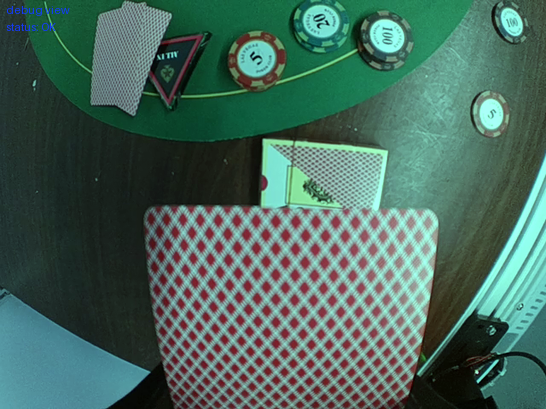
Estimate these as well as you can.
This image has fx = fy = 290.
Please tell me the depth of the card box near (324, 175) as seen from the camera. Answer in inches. 8.0
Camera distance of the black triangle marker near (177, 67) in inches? 7.5
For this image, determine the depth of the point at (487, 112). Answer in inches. 7.3
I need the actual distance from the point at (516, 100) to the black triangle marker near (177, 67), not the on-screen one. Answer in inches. 11.3
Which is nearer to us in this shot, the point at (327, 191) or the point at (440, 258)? point at (327, 191)
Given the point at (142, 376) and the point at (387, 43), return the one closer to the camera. point at (387, 43)
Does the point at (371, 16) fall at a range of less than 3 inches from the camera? nope
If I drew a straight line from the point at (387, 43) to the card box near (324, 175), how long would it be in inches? 4.3
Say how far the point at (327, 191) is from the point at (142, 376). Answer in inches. 15.2
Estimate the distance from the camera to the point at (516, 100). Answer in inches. 7.1
